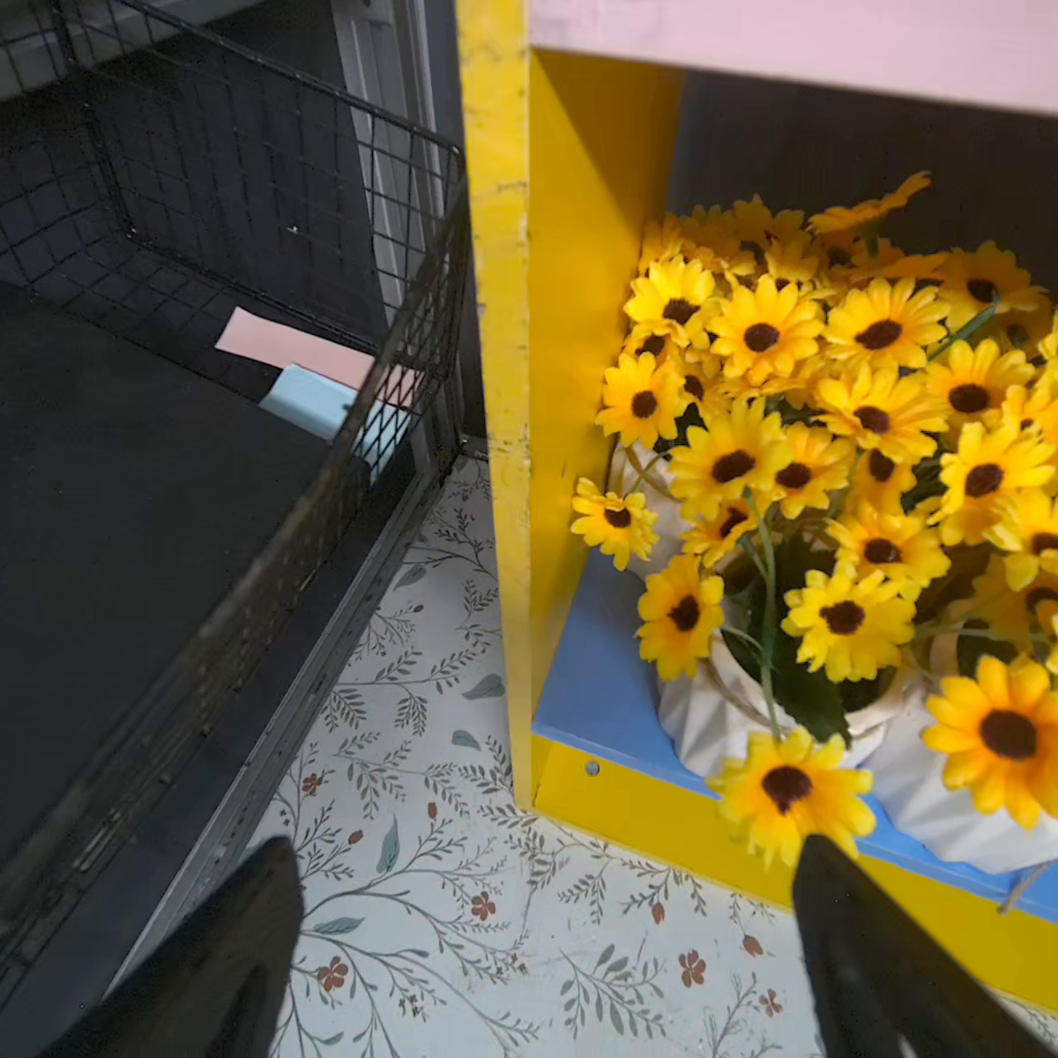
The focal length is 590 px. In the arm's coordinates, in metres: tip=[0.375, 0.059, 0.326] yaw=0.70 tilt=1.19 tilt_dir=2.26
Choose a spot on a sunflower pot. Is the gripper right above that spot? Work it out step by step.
Sunflower pot: pixel (711, 711)
Where the gripper would land: (522, 1019)
Offset right in the image ≈ 0.071 m
Offset up in the image ≈ 0.080 m
Image right, in the arm's axes = (cos(yaw), sin(yaw)) = (cos(0.70), sin(0.70)) = (0.765, 0.644)
Image up, in the arm's axes = (-sin(yaw), cos(yaw)) = (-0.644, 0.765)
Move = offset right × image right + offset up × image up = 0.071 × (0.765, 0.644) + 0.080 × (-0.644, 0.765) = (0.003, 0.107) m
Goal = tip + move = (0.375, 0.059) + (0.003, 0.107) = (0.378, 0.166) m
Distance to move = √(0.003² + 0.107²) = 0.107 m
Lined up (within 0.02 m)? 0.107 ≥ 0.02, so no
